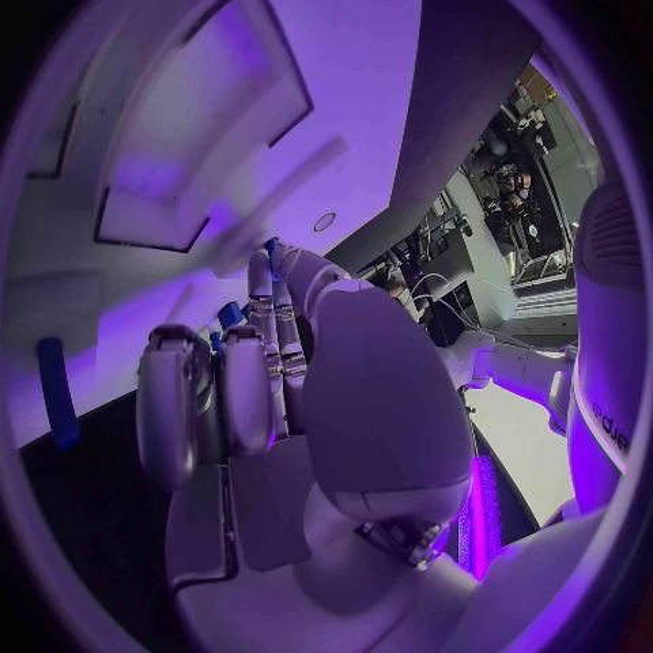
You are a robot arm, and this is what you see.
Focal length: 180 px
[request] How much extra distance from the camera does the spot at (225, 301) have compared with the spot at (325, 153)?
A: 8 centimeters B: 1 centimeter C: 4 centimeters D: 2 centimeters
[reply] A
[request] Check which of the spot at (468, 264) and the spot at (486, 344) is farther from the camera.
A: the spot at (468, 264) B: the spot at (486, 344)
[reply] A
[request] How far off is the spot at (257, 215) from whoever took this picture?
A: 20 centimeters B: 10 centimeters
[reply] B
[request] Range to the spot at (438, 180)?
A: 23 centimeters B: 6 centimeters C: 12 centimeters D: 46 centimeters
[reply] A
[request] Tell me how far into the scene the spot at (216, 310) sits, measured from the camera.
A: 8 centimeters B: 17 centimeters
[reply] B
